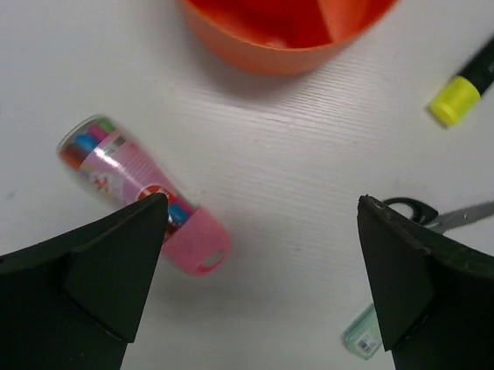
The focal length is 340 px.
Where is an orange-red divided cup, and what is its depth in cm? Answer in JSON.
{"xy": [276, 11], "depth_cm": 23.7}
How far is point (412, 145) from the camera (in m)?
0.287
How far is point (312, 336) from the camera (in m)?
0.285
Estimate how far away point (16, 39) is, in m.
0.252
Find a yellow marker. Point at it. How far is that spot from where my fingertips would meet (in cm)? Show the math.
Where the fingertips would meet: pixel (260, 202), depth: about 14.9 cm
Yellow marker: pixel (451, 105), depth: about 27.3 cm
Forward = object depth - fingertip depth = 27.3 - 14.9 = 12.4 cm
Right of the fingertips: about 14.8 cm
Down from the fingertips: about -6.3 cm
Distance = sqrt(forward^2 + right^2 + down^2) = sqrt(12.4^2 + 14.8^2 + (-6.3)^2) = 20.3 cm
